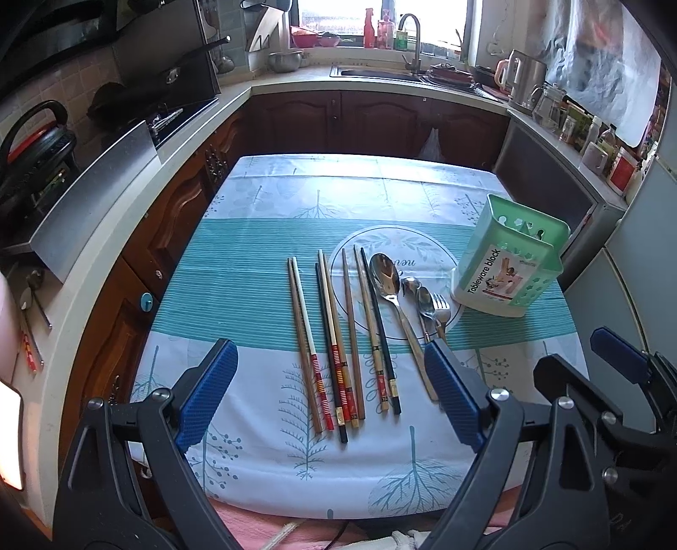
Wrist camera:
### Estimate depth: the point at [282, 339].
303 mm

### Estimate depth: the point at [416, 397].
256 mm

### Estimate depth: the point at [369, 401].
256 mm

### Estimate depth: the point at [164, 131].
532 mm

